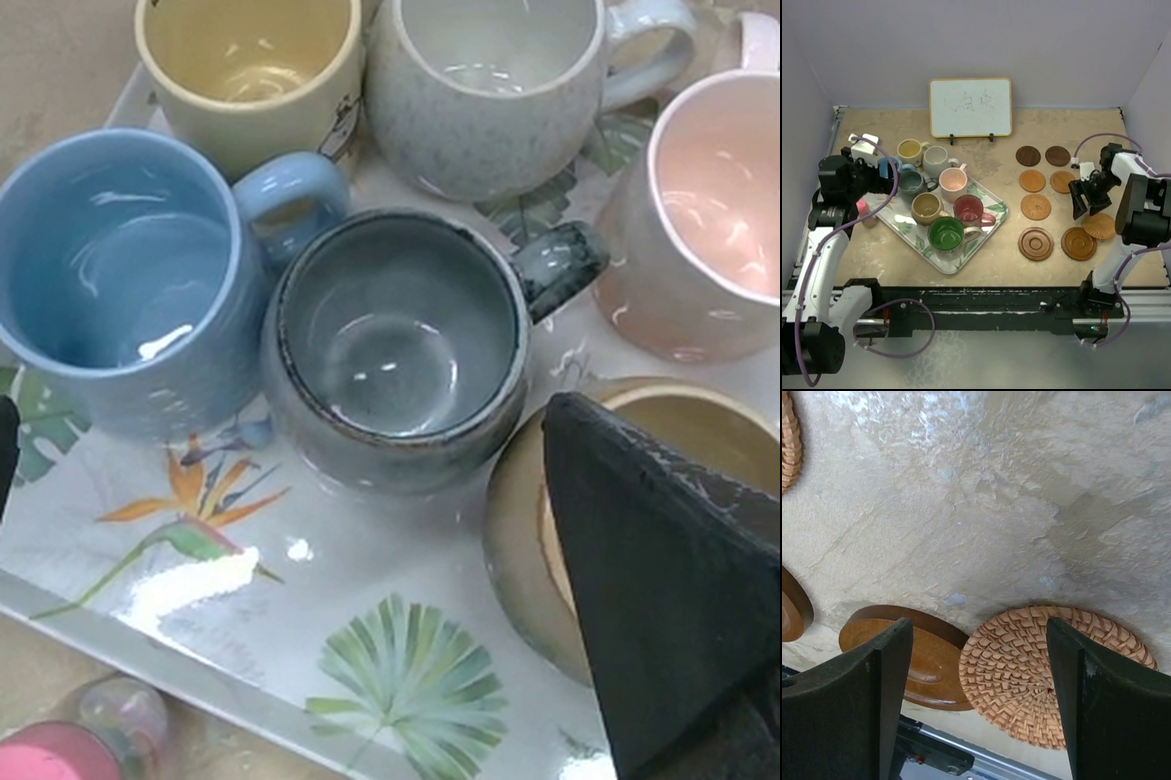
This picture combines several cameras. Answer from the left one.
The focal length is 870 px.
<question>Follow the gripper's pointing line: does it get within 1.4 in of the yellow cup at 252,14?</question>
<answer>nope</answer>
<question>Please tell me the depth of the blue cup at 103,263 as seen from the camera.</question>
<answer>14.0 in</answer>
<question>Determine the axial distance between the fingertips and the yellow cup at 252,14.</question>
<answer>9.1 in</answer>
<question>whats the distance gripper tips -> the leaf-print tray at 359,676</question>
<answer>8.5 in</answer>
<question>How far is the blue cup at 103,263 displaced sideways from the gripper fingers?</question>
<answer>3.2 in left</answer>
